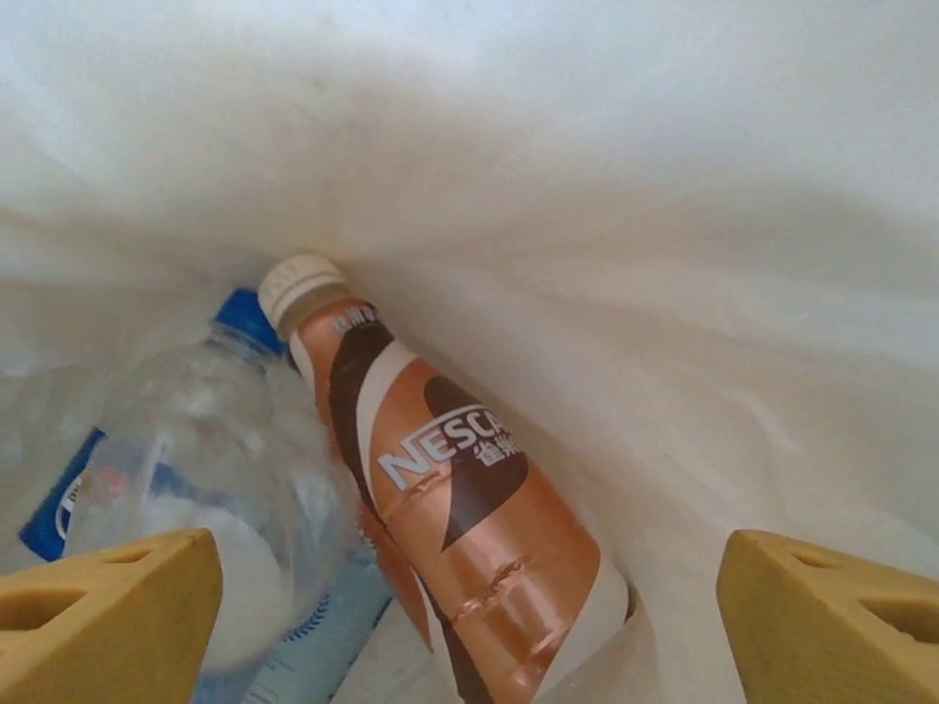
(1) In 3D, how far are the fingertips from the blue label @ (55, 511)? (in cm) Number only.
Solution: 16.3
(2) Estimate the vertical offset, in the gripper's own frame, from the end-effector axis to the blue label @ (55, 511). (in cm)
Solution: down: 5.8
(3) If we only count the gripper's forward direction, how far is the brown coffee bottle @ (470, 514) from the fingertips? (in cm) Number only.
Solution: 4.0
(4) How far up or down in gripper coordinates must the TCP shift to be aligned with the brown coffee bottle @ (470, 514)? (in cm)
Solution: down: 2.8
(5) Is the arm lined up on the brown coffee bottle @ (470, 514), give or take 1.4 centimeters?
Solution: No
